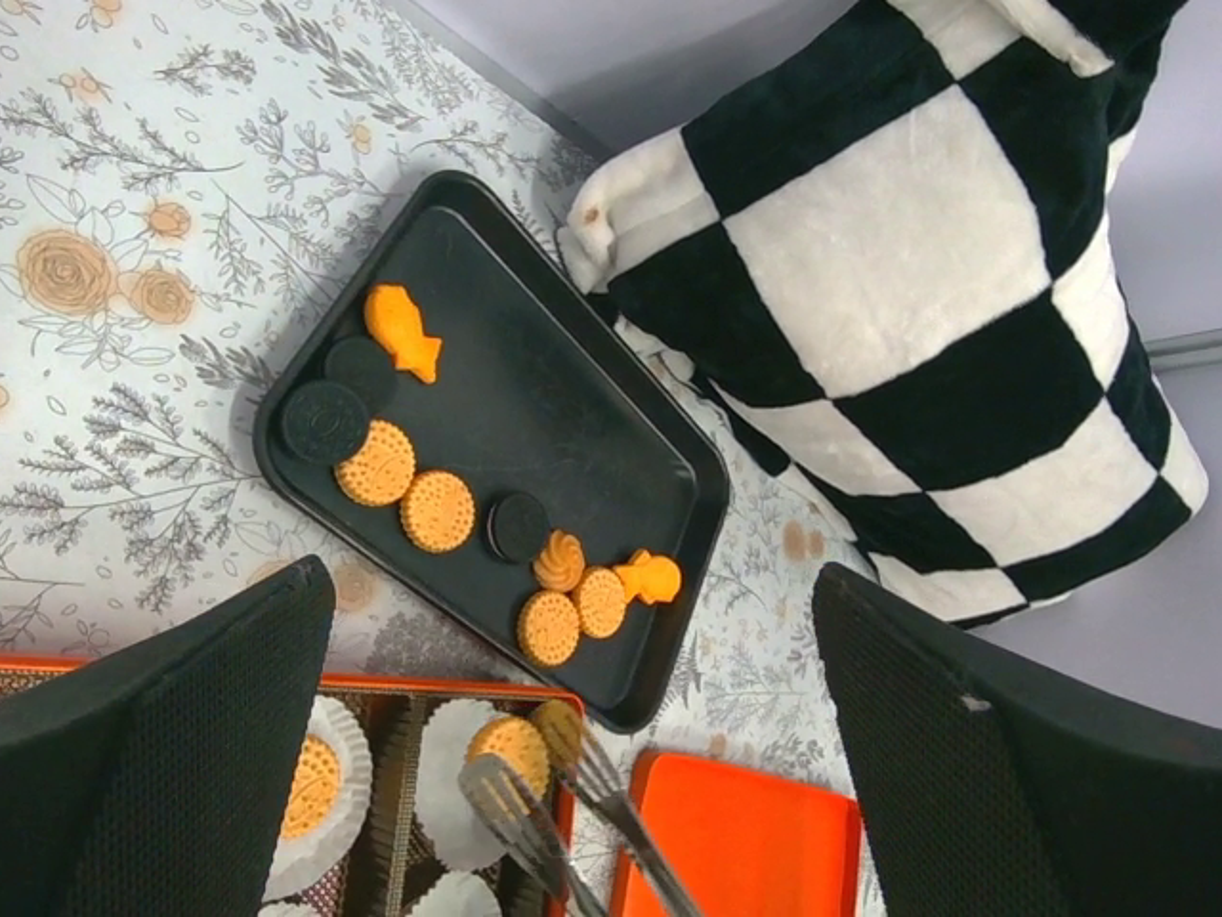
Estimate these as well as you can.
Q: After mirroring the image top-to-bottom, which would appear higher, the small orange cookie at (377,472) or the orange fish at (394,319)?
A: the small orange cookie
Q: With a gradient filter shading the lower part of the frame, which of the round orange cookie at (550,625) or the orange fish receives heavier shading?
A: the round orange cookie
